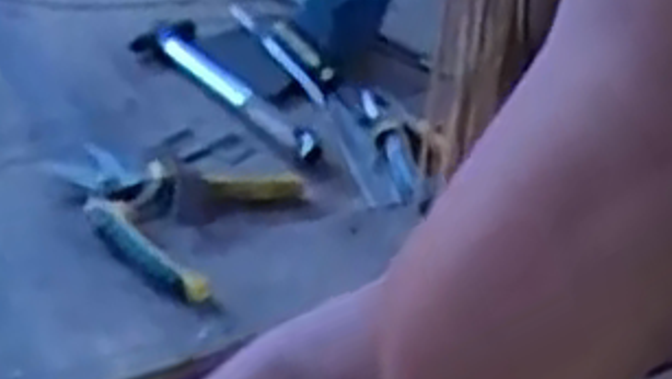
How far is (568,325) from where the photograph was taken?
0.33 m

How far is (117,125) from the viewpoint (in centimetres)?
101.9

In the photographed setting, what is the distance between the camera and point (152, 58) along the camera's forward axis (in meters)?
1.11

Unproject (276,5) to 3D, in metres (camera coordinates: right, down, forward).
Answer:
(-0.047, -0.148, 1.137)

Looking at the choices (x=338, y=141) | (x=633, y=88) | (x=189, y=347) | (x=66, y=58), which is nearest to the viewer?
(x=633, y=88)

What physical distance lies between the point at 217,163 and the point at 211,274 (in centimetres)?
11.0

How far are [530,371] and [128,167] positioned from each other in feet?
2.17

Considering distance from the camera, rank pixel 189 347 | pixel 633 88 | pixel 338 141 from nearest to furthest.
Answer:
pixel 633 88 → pixel 189 347 → pixel 338 141

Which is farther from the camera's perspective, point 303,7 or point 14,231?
point 303,7

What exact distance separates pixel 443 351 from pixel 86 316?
55.8 centimetres

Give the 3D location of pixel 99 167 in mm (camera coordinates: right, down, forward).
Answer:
(-160, -15, 974)

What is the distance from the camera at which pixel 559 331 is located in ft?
1.09

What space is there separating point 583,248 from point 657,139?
0.04 meters

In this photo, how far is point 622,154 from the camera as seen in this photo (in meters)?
0.28

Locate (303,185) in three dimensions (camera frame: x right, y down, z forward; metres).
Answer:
(-0.022, -0.003, 0.982)

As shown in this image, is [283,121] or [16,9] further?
[16,9]

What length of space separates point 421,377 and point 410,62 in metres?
0.70

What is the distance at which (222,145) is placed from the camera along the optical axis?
100.7cm

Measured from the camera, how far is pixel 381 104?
1.03 m

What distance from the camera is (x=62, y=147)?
102.0 centimetres

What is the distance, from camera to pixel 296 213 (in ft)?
3.16

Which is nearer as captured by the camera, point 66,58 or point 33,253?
point 33,253

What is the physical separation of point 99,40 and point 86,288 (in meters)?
0.31
